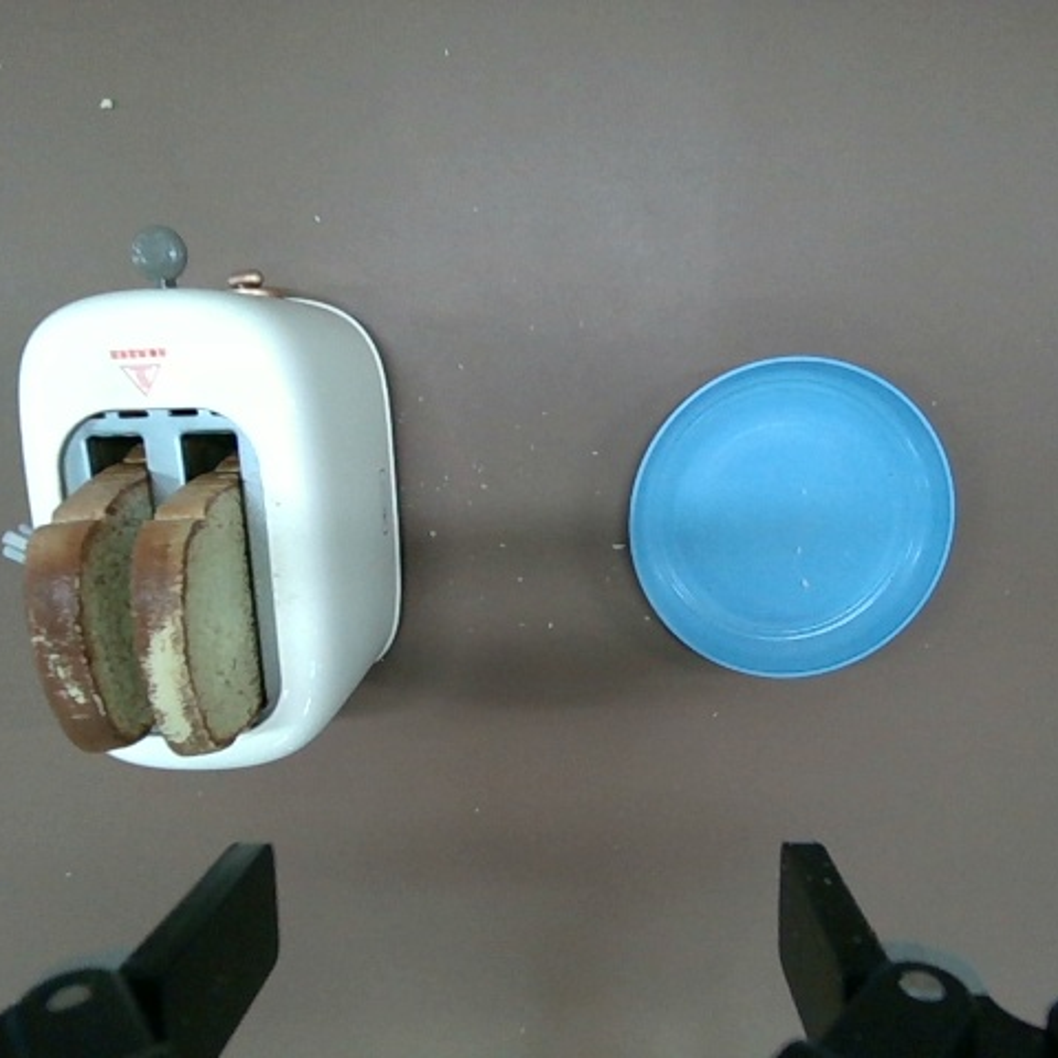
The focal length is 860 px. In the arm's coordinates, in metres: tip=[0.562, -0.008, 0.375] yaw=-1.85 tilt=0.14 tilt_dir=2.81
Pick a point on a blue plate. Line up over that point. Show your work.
Blue plate: pixel (794, 490)
Where the gripper would land: (572, 496)
Offset right in the picture ~ 0.137 m
Offset up in the picture ~ 0.003 m
Picture right, in the arm's axes = (cos(yaw), sin(yaw)) = (cos(-1.85), sin(-1.85)) = (-0.276, -0.961)
Picture up, in the arm's axes = (-sin(yaw), cos(yaw)) = (0.961, -0.276)
Move = offset right * picture right + offset up * picture up = 0.137 * (-0.276, -0.961) + 0.003 * (0.961, -0.276) = (-0.035, -0.132) m
Goal = tip + move = (0.562, -0.008) + (-0.035, -0.132) = (0.527, -0.140) m
Distance to move = sqrt((-0.035)**2 + (-0.132)**2) = 0.137 m
Lined up before moving (within 0.02 m)? 0.137 >= 0.02, so no
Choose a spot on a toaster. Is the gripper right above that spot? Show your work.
Toaster: pixel (252, 373)
Where the gripper would land: (572, 496)
Offset right in the picture ~ -0.132 m
Offset up in the picture ~ 0.085 m
Picture right, in the arm's axes = (cos(yaw), sin(yaw)) = (cos(-1.85), sin(-1.85)) = (-0.276, -0.961)
Picture up, in the arm's axes = (-sin(yaw), cos(yaw)) = (0.961, -0.276)
Move = offset right * picture right + offset up * picture up = -0.132 * (-0.276, -0.961) + 0.085 * (0.961, -0.276) = (0.118, 0.103) m
Goal = tip + move = (0.562, -0.008) + (0.118, 0.103) = (0.680, 0.095) m
Distance to move = sqrt(0.118**2 + 0.103**2) = 0.157 m
Lined up (within 0.02 m)? 0.157 >= 0.02, so no
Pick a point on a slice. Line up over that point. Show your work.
Slice: pixel (80, 552)
Where the gripper would land: (572, 496)
Offset right in the picture ~ -0.180 m
Offset up in the picture ~ 0.023 m, ignoring height (the point only appears below the landing spot because of the viewpoint)
Picture right, in the arm's axes = (cos(yaw), sin(yaw)) = (cos(-1.85), sin(-1.85)) = (-0.276, -0.961)
Picture up, in the arm's axes = (-sin(yaw), cos(yaw)) = (0.961, -0.276)
Move = offset right * picture right + offset up * picture up = -0.180 * (-0.276, -0.961) + 0.023 * (0.961, -0.276) = (0.072, 0.167) m
Goal = tip + move = (0.562, -0.008) + (0.072, 0.167) = (0.634, 0.159) m
Distance to move = sqrt(0.072**2 + 0.167**2) = 0.182 m
Lined up before moving (within 0.02 m)? 0.182 >= 0.02, so no
